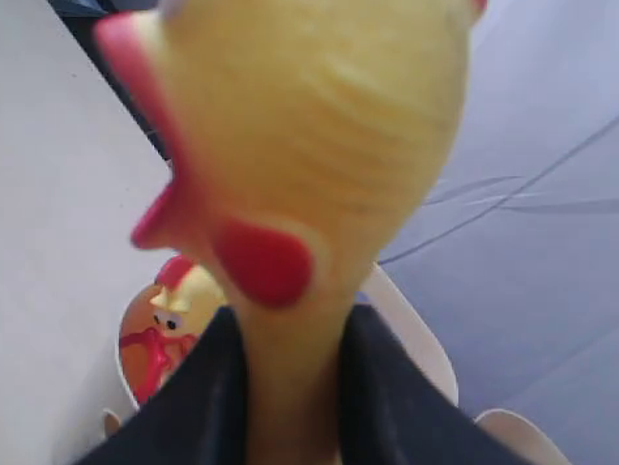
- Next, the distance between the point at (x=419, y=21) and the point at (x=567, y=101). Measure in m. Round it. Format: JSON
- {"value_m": 0.53}
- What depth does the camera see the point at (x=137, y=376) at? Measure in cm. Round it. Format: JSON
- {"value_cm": 39}
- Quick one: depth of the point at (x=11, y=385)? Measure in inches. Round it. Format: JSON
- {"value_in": 18}
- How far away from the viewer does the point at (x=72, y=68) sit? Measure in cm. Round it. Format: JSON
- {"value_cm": 71}
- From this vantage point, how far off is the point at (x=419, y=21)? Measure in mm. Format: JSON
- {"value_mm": 84}
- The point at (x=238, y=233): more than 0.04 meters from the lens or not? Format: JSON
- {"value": true}
